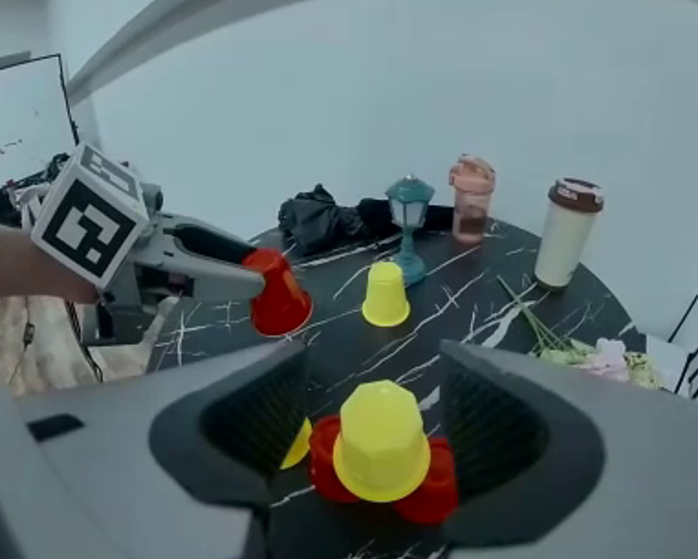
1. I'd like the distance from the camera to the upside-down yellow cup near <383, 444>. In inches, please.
The depth is 6.1 inches.
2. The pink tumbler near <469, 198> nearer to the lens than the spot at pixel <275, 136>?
yes
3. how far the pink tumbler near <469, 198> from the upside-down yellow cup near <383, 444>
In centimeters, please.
Roughly 49.7 centimeters in a straight line.
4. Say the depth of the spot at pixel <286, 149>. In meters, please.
I'd estimate 0.879 meters.
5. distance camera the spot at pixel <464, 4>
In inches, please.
Approximately 15.4 inches.
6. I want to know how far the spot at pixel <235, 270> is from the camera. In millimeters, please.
241 millimeters, roughly.
